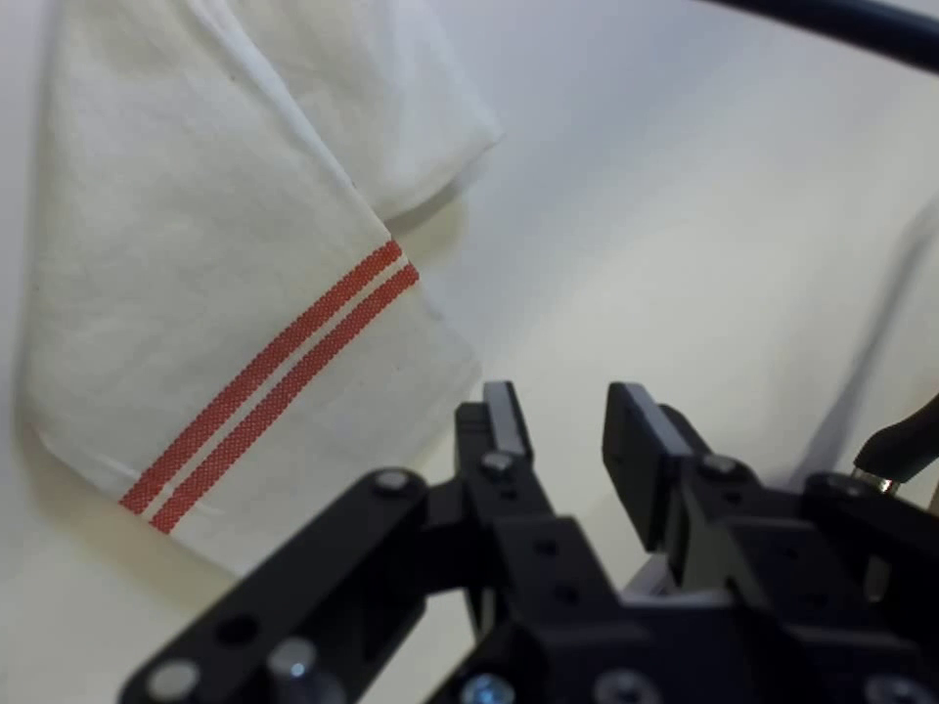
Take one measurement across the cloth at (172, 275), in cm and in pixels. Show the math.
Actual size ≈ 14.5 cm
Endpoints: (32, 265), (423, 294)
Size in pixels = √((423 − 32)² + (294 − 265)²) = 392 px
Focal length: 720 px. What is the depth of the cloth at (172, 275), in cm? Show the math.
Distance = focal length × actual size ÷ size in pixels = 720 × 14.5 ÷ 392 = 26.6 cm
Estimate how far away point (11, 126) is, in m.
0.233
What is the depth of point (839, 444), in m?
0.489
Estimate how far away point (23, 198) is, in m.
0.240
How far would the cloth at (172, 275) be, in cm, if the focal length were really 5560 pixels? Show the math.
Distance = focal length × actual size ÷ size in pixels = 5560 × 14.5 ÷ 392 = 205.7 cm
